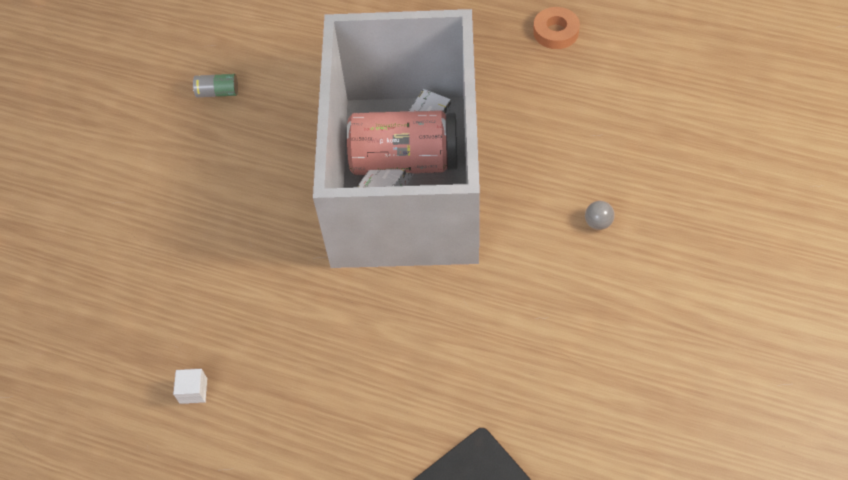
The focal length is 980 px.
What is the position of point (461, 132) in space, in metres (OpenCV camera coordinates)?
(0.055, -0.157, 1.431)

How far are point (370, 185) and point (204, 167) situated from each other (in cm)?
26.0

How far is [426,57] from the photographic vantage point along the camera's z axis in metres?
1.392

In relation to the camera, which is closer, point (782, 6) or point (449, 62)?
point (449, 62)

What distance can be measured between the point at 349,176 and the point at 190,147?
24.5 centimetres

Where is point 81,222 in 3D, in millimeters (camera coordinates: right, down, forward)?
(-482, -25, 1382)

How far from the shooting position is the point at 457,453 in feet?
3.842

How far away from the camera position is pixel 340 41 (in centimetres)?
136.3

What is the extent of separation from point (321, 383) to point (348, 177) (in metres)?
0.314

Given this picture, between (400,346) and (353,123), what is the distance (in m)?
0.313

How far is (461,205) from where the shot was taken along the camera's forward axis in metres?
1.197

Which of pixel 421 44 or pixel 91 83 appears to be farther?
pixel 91 83

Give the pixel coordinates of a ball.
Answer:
[599,215]

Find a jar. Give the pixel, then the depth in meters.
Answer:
(402, 141), 1.329 meters

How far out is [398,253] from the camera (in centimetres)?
129.4

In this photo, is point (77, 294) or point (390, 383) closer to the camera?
point (390, 383)

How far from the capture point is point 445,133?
4.372ft

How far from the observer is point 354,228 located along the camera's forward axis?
1.240m

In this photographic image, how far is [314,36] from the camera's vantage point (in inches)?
60.89
